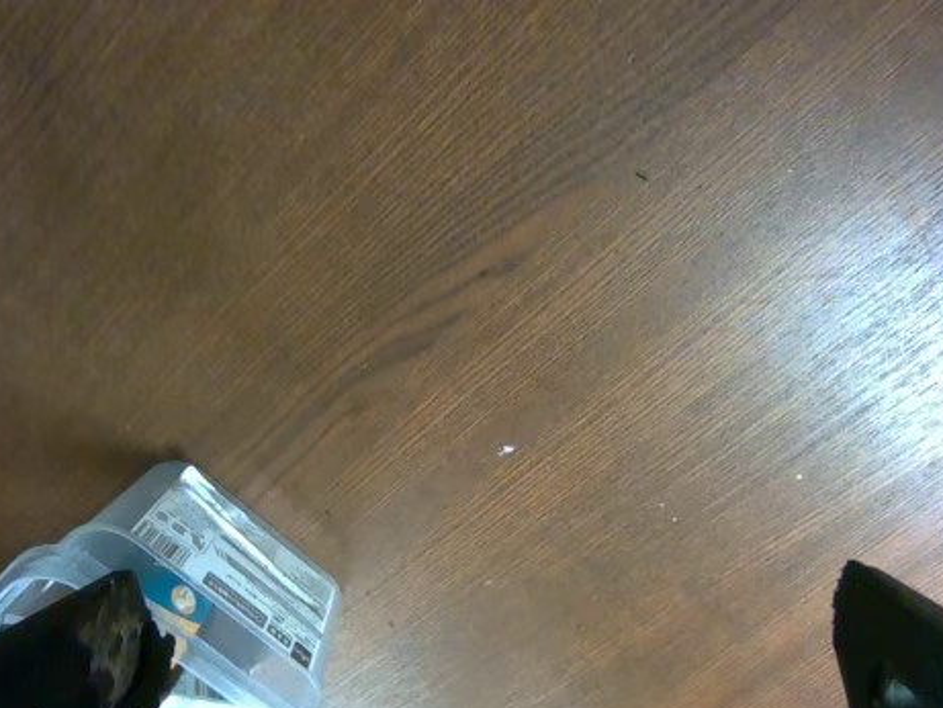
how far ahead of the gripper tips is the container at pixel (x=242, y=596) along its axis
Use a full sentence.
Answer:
The forward offset of the container at pixel (x=242, y=596) from the gripper's fingertips along the gripper's axis is 13.4 cm.
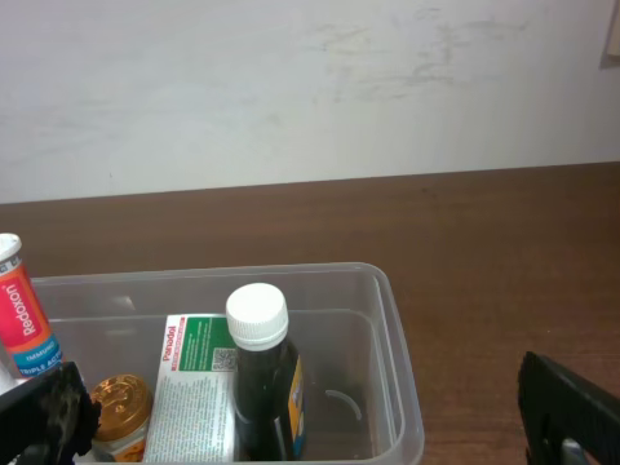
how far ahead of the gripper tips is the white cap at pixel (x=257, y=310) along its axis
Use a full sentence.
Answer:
The forward offset of the white cap at pixel (x=257, y=310) from the gripper's fingertips along the gripper's axis is 9.9 cm.
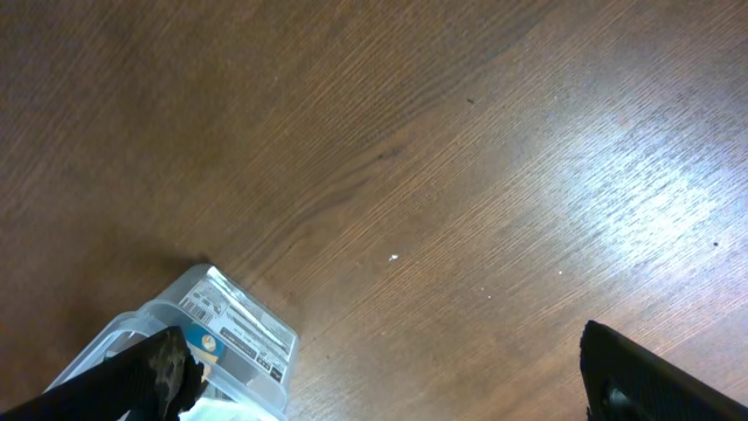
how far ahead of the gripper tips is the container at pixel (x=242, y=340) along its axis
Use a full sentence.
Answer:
The forward offset of the container at pixel (x=242, y=340) from the gripper's fingertips along the gripper's axis is 13.4 cm.
